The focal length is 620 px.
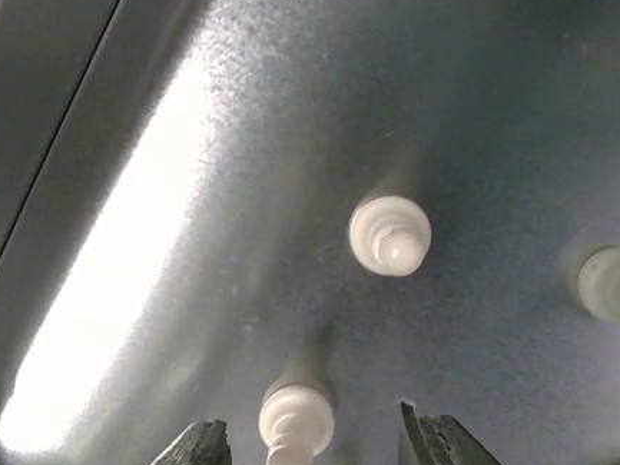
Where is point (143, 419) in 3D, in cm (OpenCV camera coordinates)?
(-3.7, 4.2, 13.6)

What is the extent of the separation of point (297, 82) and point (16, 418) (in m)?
0.10

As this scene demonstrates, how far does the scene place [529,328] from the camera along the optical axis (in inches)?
5.11

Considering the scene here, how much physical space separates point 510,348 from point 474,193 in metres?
0.03

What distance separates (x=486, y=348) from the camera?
0.429 ft

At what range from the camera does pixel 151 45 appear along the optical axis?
12.3cm

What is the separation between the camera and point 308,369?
0.13 meters

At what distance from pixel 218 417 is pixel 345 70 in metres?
0.08

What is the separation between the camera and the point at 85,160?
12.7cm

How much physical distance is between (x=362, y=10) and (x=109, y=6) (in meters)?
0.05

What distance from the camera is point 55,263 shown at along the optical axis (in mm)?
131

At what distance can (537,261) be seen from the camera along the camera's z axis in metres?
0.13

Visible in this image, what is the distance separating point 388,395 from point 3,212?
0.09 meters

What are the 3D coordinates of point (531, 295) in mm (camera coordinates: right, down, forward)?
(47, 13, 129)

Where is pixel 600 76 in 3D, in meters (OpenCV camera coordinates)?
(0.058, -0.031, 0.121)

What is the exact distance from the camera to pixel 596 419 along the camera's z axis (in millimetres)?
132

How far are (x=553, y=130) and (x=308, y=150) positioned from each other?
0.05 meters

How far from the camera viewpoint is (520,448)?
0.13 metres
